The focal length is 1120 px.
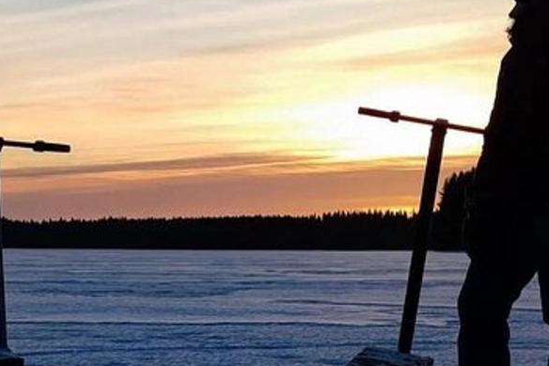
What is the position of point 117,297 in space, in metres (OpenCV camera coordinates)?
(-2.72, 1.99, 19.41)

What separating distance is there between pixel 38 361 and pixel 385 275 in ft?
98.4

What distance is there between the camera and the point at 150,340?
10.4 meters

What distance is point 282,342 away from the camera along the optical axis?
1047 cm

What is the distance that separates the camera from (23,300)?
63.3 feet

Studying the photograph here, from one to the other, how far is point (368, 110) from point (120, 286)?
62.2 ft

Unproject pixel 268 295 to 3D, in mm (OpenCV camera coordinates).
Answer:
(-114, 2094, 20793)

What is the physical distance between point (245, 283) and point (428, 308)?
9.83m

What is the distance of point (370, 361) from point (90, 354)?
394 cm

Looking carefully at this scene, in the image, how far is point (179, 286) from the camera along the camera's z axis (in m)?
24.8

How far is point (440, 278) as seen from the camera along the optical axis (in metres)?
34.9

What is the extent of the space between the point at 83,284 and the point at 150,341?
16370 millimetres

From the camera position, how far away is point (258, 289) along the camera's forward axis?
24.0m

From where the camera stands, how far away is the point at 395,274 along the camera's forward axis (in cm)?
3928

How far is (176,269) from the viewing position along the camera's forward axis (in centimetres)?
4174

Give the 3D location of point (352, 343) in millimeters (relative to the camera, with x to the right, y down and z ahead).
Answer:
(741, 1537, 10697)

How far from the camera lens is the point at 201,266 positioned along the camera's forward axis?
4817cm
